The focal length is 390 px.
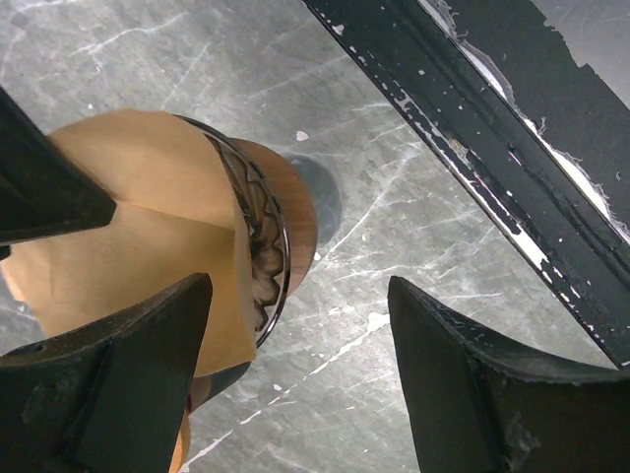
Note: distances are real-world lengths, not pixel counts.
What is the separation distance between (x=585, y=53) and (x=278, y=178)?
249mm

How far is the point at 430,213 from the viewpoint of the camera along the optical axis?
1.055ft

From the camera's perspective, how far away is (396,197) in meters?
0.33

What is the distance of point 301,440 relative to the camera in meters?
0.39

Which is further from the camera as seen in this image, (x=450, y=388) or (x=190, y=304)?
(x=190, y=304)

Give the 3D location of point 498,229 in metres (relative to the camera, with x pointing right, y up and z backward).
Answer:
(0.150, 0.008, -0.313)

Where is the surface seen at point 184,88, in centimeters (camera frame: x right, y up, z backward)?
(-11.8, 13.8, -35.1)

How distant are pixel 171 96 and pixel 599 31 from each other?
0.34 m

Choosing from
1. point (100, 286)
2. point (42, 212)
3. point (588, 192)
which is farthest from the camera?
point (588, 192)

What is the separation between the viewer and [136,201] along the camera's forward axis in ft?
0.55

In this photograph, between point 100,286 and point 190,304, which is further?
point 100,286

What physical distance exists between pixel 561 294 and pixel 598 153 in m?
0.11

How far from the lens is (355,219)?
33.7 centimetres

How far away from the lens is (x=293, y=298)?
36.4 centimetres

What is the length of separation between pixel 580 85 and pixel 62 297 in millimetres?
350

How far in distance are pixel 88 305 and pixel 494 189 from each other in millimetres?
289

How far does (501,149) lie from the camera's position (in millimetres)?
300

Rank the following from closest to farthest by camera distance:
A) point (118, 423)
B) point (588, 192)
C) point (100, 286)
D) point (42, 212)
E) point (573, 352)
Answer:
point (118, 423) < point (42, 212) < point (100, 286) < point (588, 192) < point (573, 352)

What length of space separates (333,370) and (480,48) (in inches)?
11.79

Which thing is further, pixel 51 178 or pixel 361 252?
pixel 361 252

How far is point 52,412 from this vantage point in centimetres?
6.7

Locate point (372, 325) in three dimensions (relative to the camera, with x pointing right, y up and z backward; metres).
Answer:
(0.053, -0.079, -0.350)

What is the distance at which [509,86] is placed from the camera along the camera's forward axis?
28.8 cm
